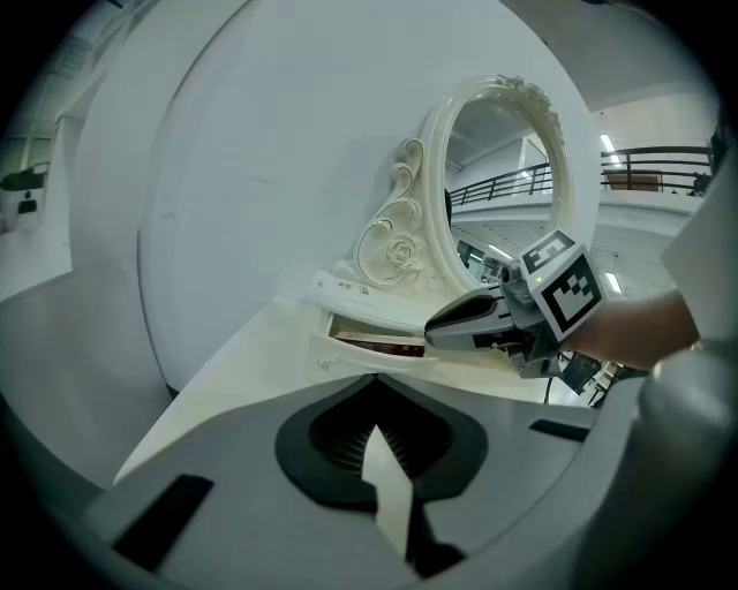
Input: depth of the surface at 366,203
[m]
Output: 0.344 m.
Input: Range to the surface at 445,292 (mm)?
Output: 397 mm.
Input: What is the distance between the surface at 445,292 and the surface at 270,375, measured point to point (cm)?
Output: 38.4 cm.
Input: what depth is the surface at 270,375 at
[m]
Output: 0.195 m.
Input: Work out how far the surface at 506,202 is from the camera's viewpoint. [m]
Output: 3.394 m.
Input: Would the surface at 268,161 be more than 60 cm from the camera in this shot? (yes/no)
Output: No.
